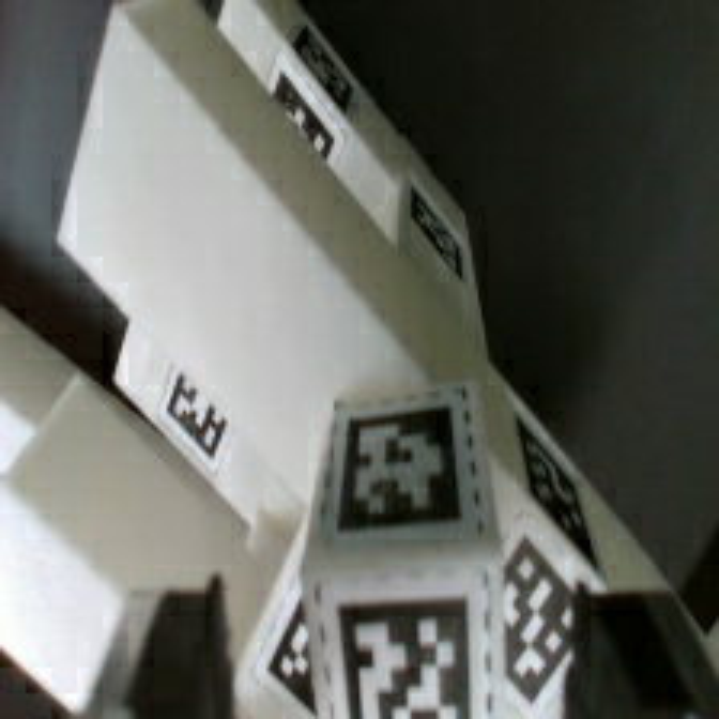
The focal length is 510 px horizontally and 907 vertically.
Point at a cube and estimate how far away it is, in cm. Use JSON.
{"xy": [402, 576], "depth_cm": 7.7}
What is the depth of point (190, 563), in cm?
17.5
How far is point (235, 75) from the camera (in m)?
0.110
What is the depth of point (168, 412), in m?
0.196
